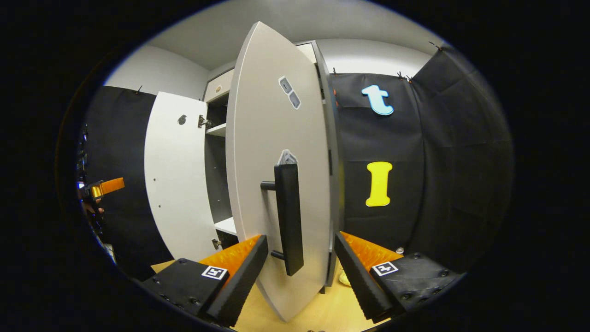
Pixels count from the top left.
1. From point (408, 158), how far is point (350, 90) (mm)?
653 mm.
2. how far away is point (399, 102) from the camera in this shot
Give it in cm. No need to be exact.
73 cm.
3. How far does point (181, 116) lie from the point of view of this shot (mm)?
389 mm.
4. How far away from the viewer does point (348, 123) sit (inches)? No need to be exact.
34 in.
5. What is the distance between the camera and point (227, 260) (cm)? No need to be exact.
8 cm.
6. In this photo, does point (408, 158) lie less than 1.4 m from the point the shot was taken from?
Yep.
